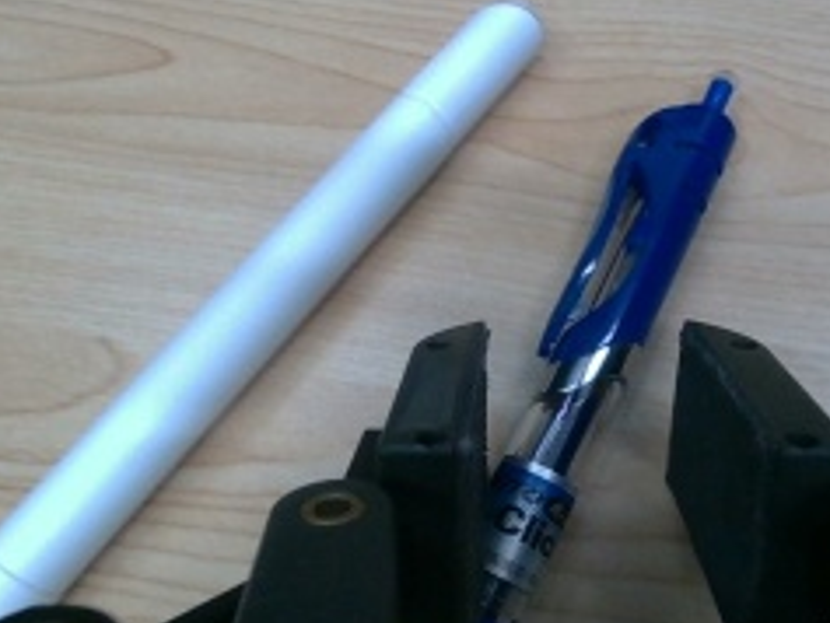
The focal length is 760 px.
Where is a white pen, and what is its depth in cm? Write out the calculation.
Position in the image: (19, 572)
Edge pixels: (153, 361), (215, 419)
Apparent size = √((215 - 153)² + (419 - 361)²) = 85 px
Real size ≈ 1.2 cm
Depth = focal length × real size / apparent size = 760 × 1.2 / 85 = 10.7 cm
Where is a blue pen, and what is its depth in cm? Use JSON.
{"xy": [681, 141], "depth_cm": 10.5}
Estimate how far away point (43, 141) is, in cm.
14.3
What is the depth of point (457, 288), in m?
0.125
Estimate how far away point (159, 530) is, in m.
0.112
